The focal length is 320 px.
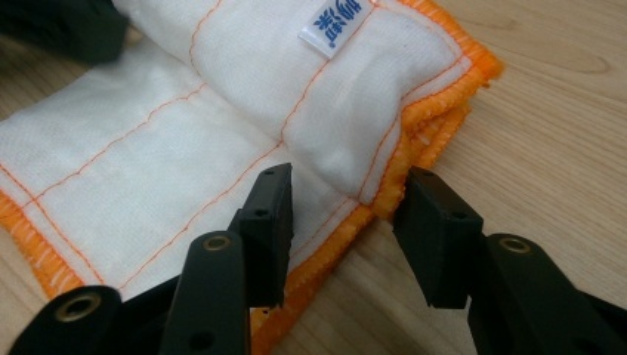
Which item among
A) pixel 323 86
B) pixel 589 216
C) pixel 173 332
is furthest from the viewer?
pixel 589 216

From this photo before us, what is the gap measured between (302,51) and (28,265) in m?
0.116

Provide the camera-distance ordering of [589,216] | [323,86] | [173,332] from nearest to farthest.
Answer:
[173,332]
[323,86]
[589,216]

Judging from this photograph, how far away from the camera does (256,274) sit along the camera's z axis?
70mm

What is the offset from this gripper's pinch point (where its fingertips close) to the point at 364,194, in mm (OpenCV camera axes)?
(5, -2, -25)

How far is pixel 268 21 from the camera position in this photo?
0.092 metres

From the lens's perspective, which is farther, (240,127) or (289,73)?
(240,127)

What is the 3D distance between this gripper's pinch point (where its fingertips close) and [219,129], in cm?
4.8

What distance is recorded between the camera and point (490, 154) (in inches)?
4.74

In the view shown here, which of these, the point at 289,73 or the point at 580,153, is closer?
the point at 289,73

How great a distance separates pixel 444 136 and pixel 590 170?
0.212 feet

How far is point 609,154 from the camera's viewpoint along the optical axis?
118 millimetres

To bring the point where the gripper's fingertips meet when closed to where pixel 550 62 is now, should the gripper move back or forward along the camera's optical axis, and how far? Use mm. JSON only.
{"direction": "forward", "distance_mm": 27}

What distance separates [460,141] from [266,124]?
0.247 ft

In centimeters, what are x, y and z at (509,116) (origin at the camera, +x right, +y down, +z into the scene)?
(7.8, -2.4, 12.8)

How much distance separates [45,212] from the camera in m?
0.116

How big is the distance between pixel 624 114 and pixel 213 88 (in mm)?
157

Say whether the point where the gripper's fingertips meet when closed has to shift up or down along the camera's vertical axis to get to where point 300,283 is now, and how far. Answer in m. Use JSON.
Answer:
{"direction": "down", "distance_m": 0.026}

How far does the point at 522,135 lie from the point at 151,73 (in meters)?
0.156

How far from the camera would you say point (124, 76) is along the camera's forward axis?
0.471 ft

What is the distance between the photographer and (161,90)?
0.128 m

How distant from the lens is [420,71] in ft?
0.281

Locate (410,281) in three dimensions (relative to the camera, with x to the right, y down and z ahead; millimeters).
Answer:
(31, 33, 101)

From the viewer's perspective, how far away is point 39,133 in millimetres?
130

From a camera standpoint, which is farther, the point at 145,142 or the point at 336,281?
the point at 145,142

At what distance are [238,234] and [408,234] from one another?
0.140 feet

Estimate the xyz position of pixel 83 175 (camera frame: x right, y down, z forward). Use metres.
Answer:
(-0.088, -0.001, 0.123)
